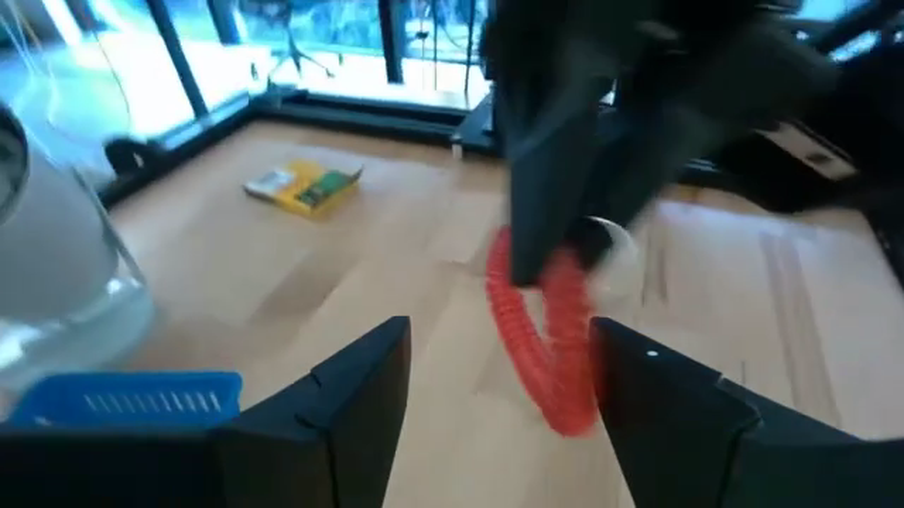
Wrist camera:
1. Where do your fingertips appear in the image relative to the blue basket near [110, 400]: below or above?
above
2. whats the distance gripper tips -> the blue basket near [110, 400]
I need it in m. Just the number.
0.253
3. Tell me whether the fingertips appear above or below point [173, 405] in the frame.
above
